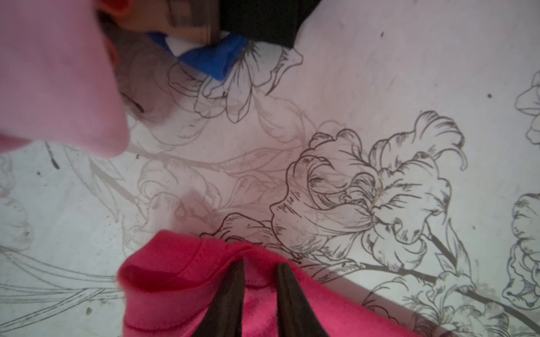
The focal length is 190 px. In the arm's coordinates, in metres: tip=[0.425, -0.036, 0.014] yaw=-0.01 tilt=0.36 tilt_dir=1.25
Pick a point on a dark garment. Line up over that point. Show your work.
Dark garment: at (263, 20)
Spot straight below the gripper: (262, 272)
Gap right in the image ≈ 0.000 m
Gap up in the image ≈ 0.103 m
Image right, in the arm's axes = (cos(yaw), sin(yaw)) = (cos(-0.01), sin(-0.01)) = (1.000, -0.010)
Image up, in the arm's axes = (-sin(yaw), cos(yaw)) = (0.010, 1.000)
Move = gap right × image right + gap up × image up = 0.000 × (1.000, -0.010) + 0.103 × (0.010, 1.000) = (0.001, 0.103) m
Goal = tip + move = (0.425, -0.036) + (0.001, 0.103) = (0.426, 0.067) m
Length of the move = √(0.001² + 0.103²) = 0.103 m
Lined up before the move (within 0.02 m)? 0.103 ≥ 0.02, so no
